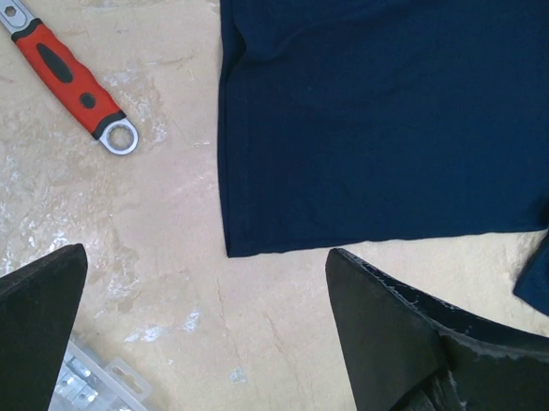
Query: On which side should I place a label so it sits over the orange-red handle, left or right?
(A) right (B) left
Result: (B)
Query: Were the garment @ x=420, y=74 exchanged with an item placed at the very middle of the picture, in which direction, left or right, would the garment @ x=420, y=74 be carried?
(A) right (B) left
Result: (B)
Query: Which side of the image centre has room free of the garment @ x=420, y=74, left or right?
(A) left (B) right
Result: (A)
